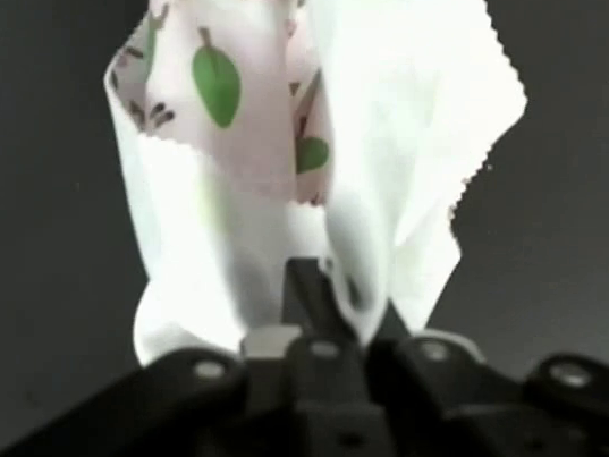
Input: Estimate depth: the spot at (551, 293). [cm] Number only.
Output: 32.9
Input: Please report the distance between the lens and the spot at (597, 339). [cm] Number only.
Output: 34.5
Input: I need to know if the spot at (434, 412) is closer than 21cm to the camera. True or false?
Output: True.
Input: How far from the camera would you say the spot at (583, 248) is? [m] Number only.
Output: 0.319
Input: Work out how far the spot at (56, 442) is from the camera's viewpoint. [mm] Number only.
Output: 100
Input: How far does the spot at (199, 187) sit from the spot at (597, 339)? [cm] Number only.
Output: 22.4
